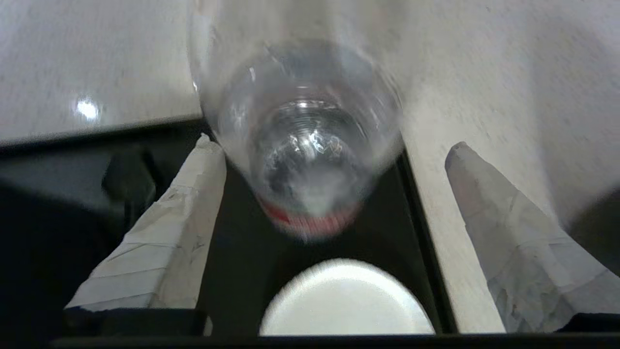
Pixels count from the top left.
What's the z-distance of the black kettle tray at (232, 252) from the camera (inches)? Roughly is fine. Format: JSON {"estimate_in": 8}
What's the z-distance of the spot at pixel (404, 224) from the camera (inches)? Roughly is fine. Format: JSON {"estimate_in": 8}
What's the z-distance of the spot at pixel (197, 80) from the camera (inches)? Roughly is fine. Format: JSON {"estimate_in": 10}
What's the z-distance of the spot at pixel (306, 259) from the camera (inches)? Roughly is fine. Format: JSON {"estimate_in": 8}
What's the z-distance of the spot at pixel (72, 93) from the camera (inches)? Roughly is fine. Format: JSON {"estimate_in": 9}
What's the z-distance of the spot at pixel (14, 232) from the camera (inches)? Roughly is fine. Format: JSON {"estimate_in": 8}
